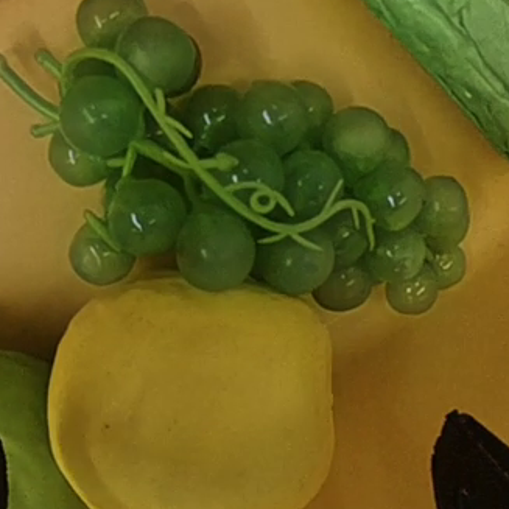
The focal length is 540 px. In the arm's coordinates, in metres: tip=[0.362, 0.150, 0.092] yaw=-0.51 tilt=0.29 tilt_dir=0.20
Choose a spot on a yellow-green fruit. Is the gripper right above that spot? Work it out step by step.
Yellow-green fruit: pixel (190, 396)
Going straight down, the gripper lands at: (203, 422)
Offset right in the picture ≈ -0.002 m
Offset up in the picture ≈ 0.005 m
Picture right, in the arm's axes = (cos(yaw), sin(yaw)) = (cos(-0.51), sin(-0.51)) = (0.873, -0.488)
Picture up, in the arm's axes = (-sin(yaw), cos(yaw)) = (0.488, 0.873)
Move = offset right · picture right + offset up · picture up = -0.002 · (0.873, -0.488) + 0.005 · (0.488, 0.873) = (0.001, 0.005) m
Target = tip + move = (0.362, 0.150) + (0.001, 0.005) = (0.363, 0.155) m
Distance to move = √(0.001² + 0.005²) = 0.005 m
Lined up (within 0.02 m)? 0.005 < 0.02, so yes
